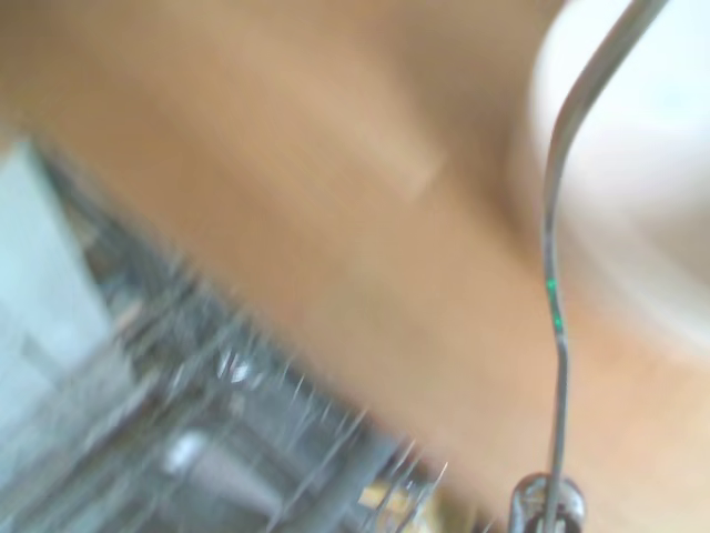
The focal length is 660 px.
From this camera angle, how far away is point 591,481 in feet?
1.40

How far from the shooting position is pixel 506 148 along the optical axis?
1.449 ft

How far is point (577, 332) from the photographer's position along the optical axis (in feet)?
1.43

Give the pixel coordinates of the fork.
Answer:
[549,239]

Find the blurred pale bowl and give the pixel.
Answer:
(655, 178)

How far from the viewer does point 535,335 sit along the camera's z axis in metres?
0.44

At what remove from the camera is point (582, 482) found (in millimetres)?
428

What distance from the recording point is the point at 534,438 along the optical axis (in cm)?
43.4

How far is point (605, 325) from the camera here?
435 millimetres
